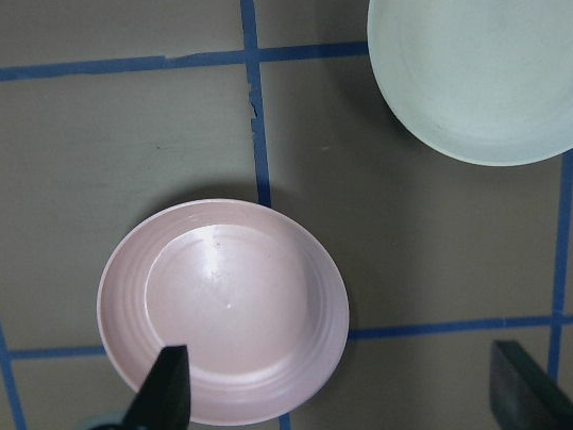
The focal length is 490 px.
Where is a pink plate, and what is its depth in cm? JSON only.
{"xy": [223, 278], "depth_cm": 41.6}
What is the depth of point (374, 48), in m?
0.347
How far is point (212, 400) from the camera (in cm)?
42.4
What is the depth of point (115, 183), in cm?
39.6
